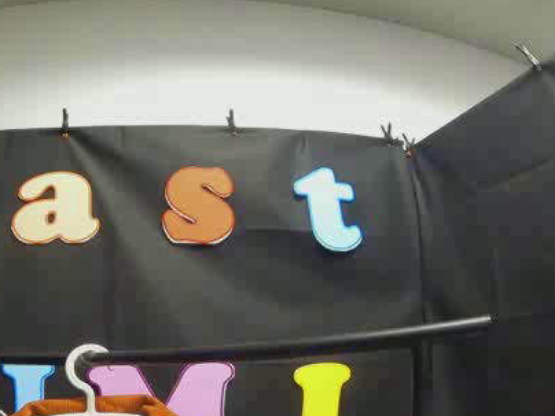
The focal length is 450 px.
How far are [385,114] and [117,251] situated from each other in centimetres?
166.7

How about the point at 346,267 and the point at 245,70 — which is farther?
the point at 245,70

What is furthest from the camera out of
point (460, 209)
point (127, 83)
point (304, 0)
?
point (304, 0)

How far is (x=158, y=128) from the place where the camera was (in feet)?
4.252

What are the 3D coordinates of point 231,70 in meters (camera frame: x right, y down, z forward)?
(-0.166, -0.740, 2.011)

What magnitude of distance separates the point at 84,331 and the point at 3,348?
20.8 centimetres

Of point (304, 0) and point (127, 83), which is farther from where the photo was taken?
point (304, 0)

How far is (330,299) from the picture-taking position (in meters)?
1.188

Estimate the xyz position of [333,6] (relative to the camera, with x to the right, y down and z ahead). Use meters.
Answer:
(0.508, -1.485, 2.620)

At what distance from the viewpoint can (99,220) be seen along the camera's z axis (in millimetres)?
1078

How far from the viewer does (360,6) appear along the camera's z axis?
8.721ft

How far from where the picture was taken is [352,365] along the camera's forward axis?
1100mm

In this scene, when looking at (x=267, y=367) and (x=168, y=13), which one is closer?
(x=267, y=367)

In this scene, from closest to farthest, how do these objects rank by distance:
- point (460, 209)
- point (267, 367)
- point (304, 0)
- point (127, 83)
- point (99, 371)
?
point (99, 371)
point (267, 367)
point (460, 209)
point (127, 83)
point (304, 0)

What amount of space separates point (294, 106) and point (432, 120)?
34.69 inches

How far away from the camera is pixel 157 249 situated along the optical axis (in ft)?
3.590

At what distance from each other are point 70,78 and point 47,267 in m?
1.166

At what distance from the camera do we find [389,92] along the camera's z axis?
2332 mm

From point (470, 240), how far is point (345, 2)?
207.1 cm

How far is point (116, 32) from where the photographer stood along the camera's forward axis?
196.0cm

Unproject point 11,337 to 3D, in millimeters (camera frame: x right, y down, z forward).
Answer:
(-614, 343, 845)

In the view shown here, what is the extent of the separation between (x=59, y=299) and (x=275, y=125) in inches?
36.81

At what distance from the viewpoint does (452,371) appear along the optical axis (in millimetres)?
1129
